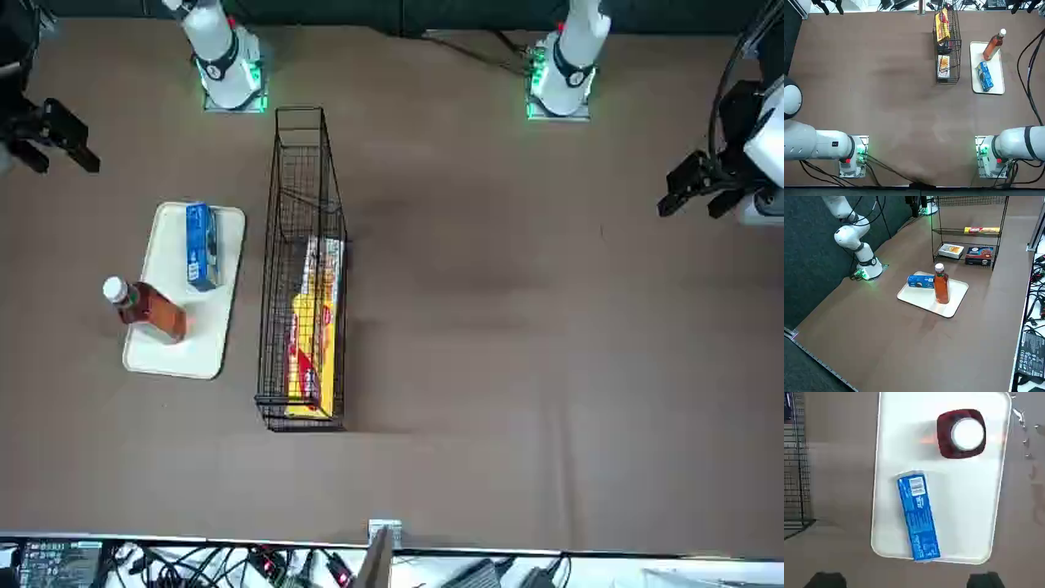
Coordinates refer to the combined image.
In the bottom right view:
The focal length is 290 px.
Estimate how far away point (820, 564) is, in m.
0.650
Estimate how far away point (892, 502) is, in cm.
62.2
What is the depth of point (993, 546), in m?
0.640
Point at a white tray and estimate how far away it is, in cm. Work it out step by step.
Position in the image: (908, 419)
Edge pixels: (874, 466), (1001, 478)
Apparent size = sqrt((1001 - 874)^2 + (478 - 466)^2) = 128 px
Actual size ≈ 27.1 cm
Distance from the camera = focal length * actual size / apparent size = 290 * 27.1 / 128 = 61.4 cm
